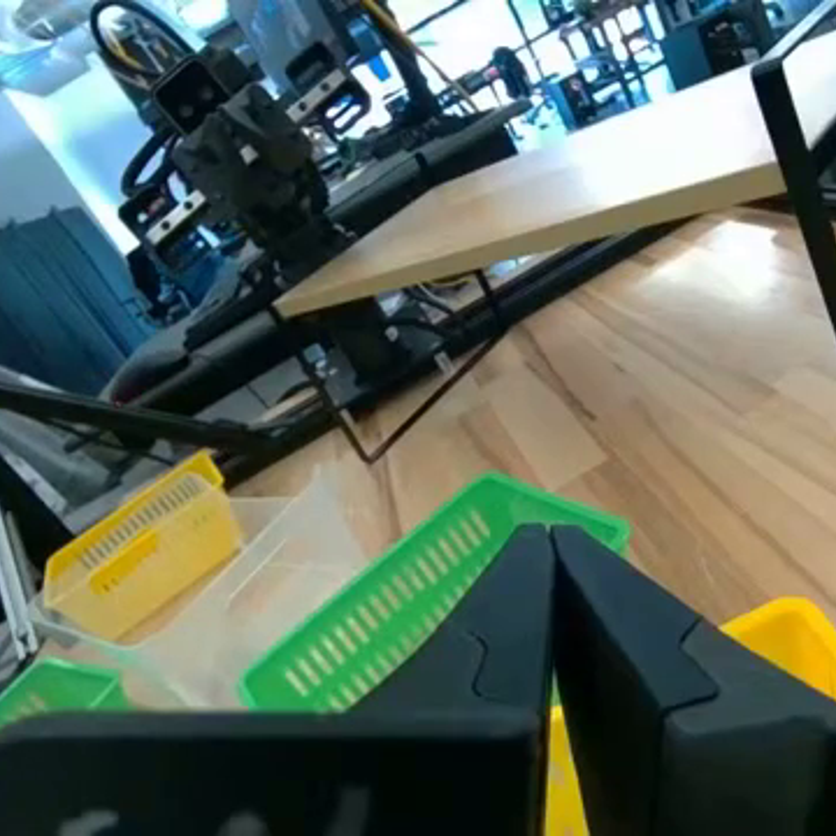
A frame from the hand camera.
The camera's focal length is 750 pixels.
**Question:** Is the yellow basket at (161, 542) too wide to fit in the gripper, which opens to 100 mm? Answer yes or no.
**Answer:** No

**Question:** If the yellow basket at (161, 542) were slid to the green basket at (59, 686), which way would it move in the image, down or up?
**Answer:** Down

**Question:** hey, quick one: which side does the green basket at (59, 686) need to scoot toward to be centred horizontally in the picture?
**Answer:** Right

